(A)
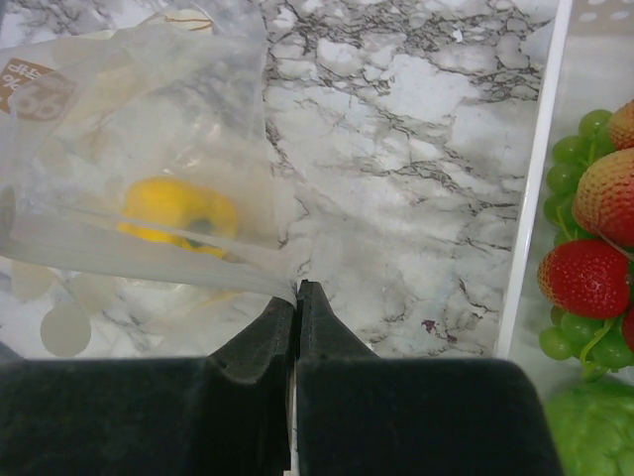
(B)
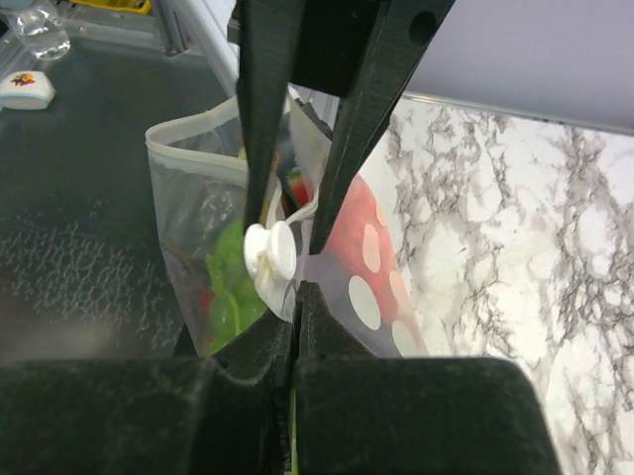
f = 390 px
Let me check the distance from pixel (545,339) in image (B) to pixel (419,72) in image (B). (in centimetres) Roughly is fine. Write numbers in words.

forty-six centimetres

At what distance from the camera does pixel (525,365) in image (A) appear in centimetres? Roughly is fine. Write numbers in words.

twenty-four centimetres

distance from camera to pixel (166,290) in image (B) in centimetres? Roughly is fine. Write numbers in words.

forty-seven centimetres

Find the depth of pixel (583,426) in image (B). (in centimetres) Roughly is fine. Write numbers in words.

forty-two centimetres

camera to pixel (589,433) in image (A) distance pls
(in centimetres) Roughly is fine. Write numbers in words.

eighteen centimetres

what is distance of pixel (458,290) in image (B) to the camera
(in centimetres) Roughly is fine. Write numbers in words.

forty-eight centimetres

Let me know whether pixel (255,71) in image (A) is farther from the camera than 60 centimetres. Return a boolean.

false

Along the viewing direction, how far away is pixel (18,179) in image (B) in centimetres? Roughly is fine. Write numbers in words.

fifty-three centimetres

